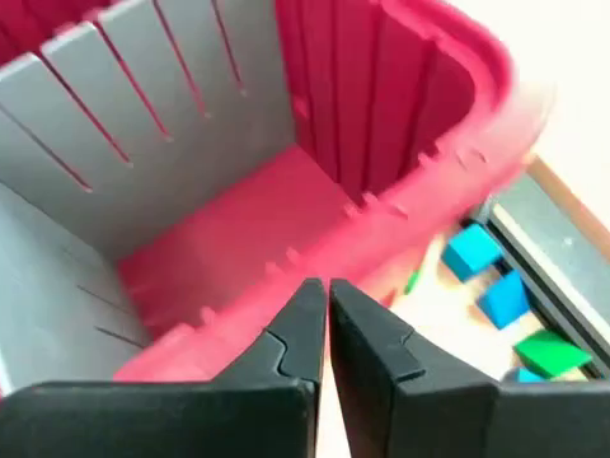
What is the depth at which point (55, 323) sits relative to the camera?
18.8cm

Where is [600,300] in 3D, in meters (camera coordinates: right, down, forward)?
(0.220, 0.053, 0.309)

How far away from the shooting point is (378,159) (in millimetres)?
276

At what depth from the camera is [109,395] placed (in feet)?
0.110

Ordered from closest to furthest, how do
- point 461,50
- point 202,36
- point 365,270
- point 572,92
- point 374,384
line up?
point 374,384 → point 365,270 → point 461,50 → point 202,36 → point 572,92

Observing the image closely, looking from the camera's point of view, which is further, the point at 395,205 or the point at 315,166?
the point at 315,166

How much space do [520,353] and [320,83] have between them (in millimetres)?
242

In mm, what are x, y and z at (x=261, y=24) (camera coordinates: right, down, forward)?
(-28, -130, 262)

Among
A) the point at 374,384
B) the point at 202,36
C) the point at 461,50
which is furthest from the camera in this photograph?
the point at 202,36

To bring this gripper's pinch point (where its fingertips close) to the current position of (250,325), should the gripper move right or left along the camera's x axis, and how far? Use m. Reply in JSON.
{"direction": "left", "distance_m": 0.026}

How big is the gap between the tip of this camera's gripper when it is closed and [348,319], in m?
0.029

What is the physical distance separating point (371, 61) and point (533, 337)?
0.771 ft

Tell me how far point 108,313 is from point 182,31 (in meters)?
0.180

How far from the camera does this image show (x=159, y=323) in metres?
0.327

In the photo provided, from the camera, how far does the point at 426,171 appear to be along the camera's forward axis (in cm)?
15.0

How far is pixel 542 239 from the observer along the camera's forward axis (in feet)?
1.108

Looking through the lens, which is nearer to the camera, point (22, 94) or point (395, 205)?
point (395, 205)

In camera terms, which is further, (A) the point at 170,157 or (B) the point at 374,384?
(A) the point at 170,157

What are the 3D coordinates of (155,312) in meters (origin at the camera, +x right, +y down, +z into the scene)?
(-0.121, 0.068, 0.332)

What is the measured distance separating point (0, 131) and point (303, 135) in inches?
8.55

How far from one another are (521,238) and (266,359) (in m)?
0.329

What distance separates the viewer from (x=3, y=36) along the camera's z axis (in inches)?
11.11

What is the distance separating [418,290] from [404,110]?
0.165m

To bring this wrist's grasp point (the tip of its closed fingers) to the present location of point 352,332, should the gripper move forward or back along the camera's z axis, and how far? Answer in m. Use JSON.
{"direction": "back", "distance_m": 0.033}

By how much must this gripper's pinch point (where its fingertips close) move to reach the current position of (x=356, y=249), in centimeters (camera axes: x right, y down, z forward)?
(1.0, -1.2, 3.1)

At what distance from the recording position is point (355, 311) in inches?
3.29

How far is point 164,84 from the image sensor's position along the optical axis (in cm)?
25.5
